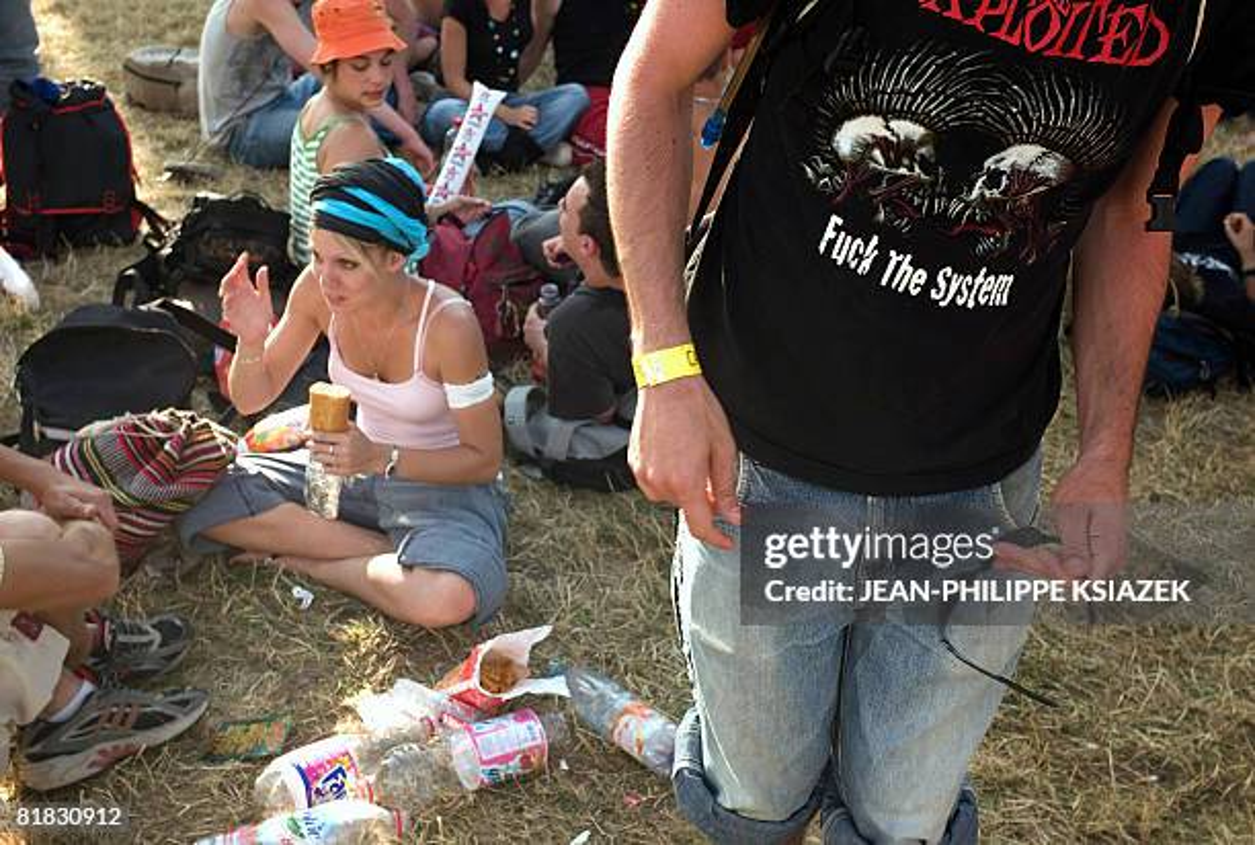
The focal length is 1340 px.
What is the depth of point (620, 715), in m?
3.07
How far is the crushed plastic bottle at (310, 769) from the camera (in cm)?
279.7
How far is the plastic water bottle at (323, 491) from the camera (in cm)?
355.1
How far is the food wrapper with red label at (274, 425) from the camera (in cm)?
384.0
